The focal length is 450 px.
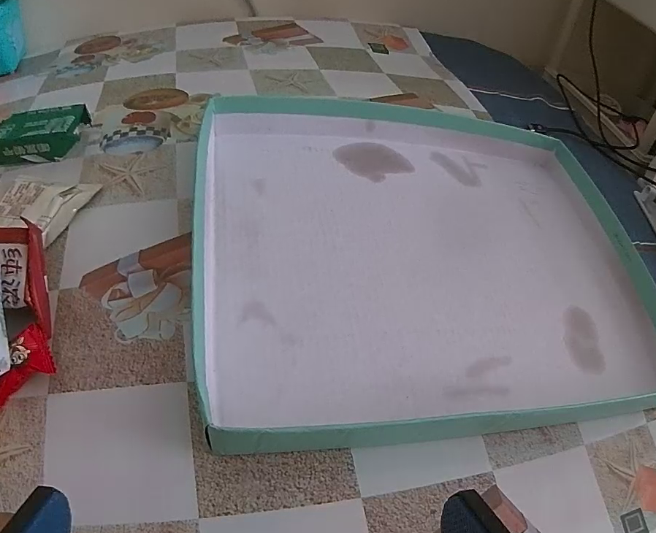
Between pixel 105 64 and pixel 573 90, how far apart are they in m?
0.596

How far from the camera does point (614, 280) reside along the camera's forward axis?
0.291 meters

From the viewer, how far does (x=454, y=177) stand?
1.059 ft

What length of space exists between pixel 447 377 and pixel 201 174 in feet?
0.536

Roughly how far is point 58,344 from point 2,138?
180 mm

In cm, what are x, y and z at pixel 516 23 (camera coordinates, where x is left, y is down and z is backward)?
(-29.4, -37.8, -57.0)

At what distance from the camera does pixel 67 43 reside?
0.425m

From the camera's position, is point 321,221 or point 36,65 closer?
point 321,221

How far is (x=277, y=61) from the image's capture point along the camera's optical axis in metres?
0.413

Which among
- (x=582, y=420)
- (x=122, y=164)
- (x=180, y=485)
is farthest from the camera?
(x=122, y=164)

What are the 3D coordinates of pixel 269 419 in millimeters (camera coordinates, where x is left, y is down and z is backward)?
(24, 64, -181)

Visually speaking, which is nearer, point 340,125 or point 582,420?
point 582,420

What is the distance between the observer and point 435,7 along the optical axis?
54.0cm

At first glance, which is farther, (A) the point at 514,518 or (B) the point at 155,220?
(B) the point at 155,220

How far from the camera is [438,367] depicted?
0.700 ft

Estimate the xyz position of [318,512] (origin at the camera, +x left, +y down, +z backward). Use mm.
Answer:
(1, 97, -159)

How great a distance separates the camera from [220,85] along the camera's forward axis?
365mm

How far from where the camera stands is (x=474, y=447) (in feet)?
0.626

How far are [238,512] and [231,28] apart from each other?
0.482m

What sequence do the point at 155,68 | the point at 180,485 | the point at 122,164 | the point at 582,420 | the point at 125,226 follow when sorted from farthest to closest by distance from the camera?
the point at 155,68, the point at 122,164, the point at 125,226, the point at 582,420, the point at 180,485

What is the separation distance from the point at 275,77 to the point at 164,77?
9.9cm

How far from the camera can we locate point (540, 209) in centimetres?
32.3

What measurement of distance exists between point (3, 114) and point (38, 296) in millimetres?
262
